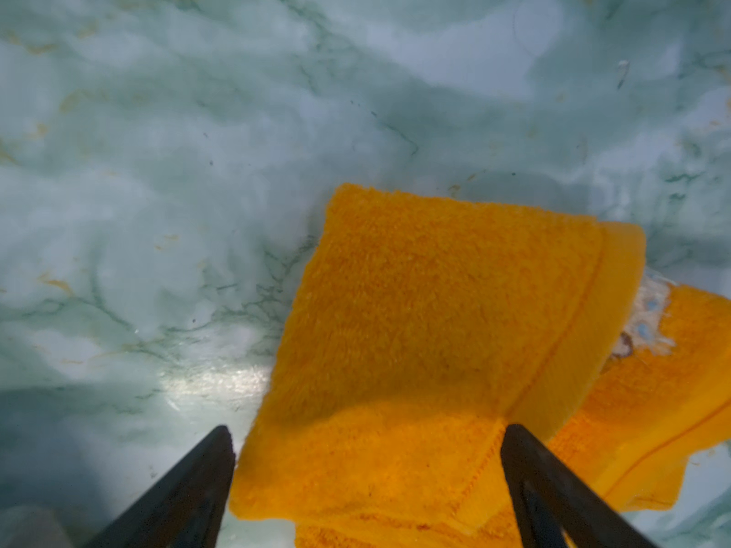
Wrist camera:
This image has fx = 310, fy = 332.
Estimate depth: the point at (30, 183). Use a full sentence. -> The range from the camera to the point at (30, 183) is 9.6 cm.
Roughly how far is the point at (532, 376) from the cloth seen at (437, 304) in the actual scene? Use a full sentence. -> The real-world distance between the point at (532, 376) and the cloth seen at (437, 304) is approximately 4.0 cm.
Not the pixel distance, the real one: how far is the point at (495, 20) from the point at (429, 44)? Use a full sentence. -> The point at (429, 44) lies at a distance from the point at (495, 20) of about 2.5 cm.
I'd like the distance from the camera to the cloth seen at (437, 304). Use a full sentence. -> The cloth seen at (437, 304) is at a depth of 10.1 cm.
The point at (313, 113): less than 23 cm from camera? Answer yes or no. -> yes
